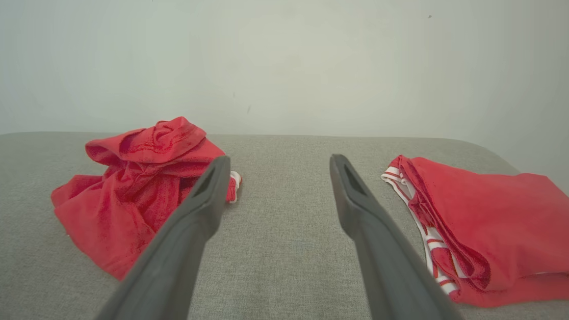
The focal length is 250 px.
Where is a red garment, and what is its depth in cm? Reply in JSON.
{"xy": [114, 207], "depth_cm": 19.6}
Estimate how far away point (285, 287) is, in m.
0.205
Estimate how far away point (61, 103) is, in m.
0.642
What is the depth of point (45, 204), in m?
0.286
